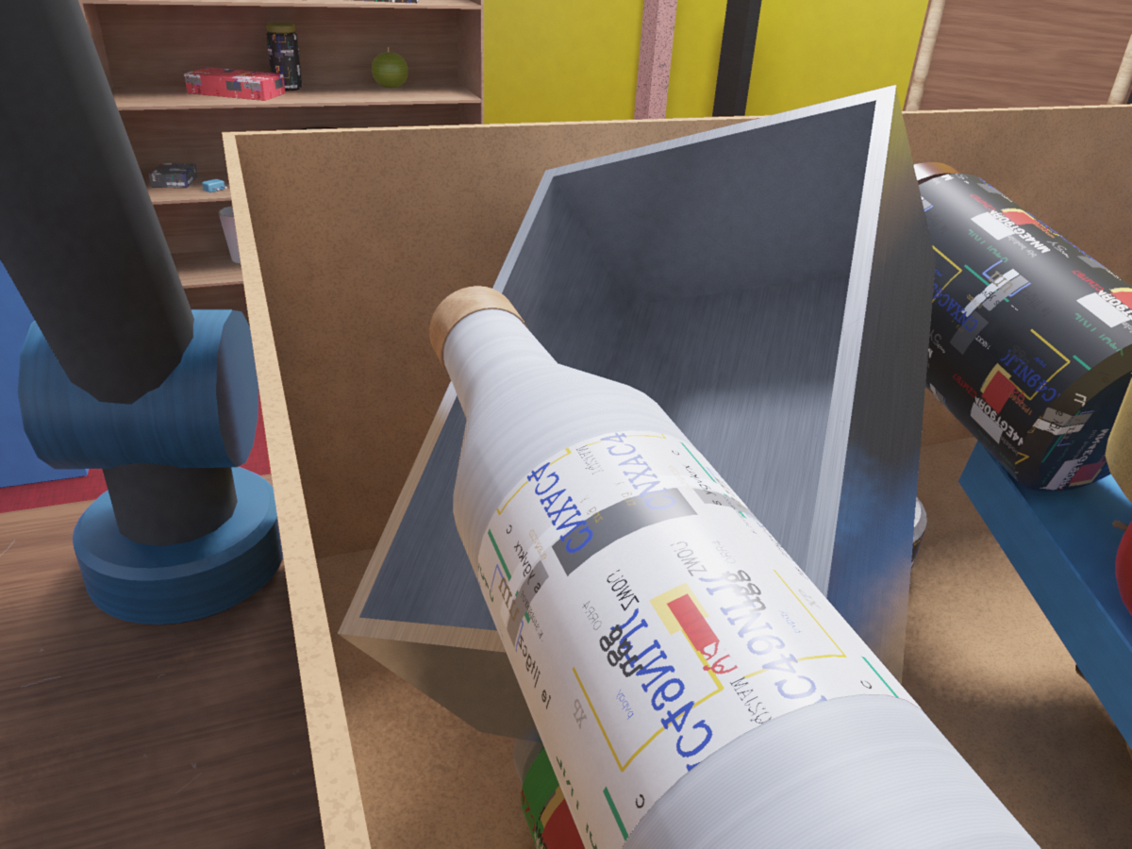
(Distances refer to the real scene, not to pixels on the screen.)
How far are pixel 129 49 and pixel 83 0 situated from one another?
0.237 m

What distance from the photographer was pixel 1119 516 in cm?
35.5

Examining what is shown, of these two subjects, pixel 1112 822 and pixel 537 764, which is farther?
pixel 1112 822

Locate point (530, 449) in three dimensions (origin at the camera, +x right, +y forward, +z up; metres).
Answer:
(-0.008, 0.186, -0.005)

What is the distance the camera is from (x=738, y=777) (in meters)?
0.119

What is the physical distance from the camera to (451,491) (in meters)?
0.290

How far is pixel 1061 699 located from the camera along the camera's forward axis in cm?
39.7

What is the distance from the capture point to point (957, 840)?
109mm

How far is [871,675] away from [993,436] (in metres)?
0.246

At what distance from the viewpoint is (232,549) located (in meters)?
0.412

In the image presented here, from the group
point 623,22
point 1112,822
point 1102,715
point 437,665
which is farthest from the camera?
point 623,22

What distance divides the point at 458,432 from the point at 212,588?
7.41 inches

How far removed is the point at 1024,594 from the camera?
458mm

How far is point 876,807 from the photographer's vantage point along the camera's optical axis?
0.366ft

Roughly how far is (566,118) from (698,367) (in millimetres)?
3431

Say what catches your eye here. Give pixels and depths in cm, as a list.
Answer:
- jar (1023, 334): 33.0 cm

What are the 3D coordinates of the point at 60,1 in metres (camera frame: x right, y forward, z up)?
(-0.149, 0.256, 0.125)

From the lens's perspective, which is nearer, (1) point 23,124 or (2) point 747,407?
(1) point 23,124
